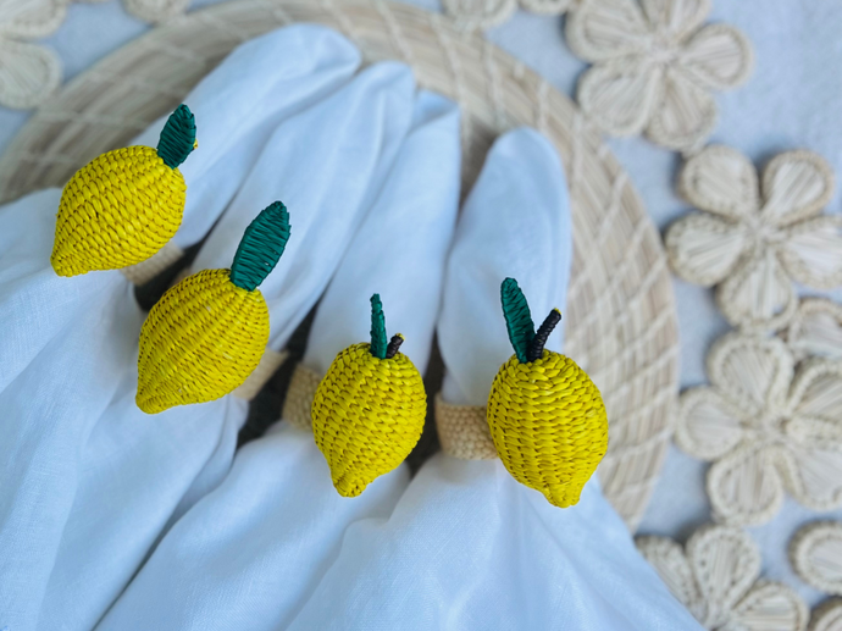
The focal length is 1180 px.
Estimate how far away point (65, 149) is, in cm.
58.6
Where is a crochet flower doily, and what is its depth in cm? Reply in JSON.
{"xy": [655, 59], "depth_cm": 59.8}
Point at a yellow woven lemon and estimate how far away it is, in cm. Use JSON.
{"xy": [544, 409], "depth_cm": 45.9}
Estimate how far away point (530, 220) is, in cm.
54.6
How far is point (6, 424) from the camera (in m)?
0.493
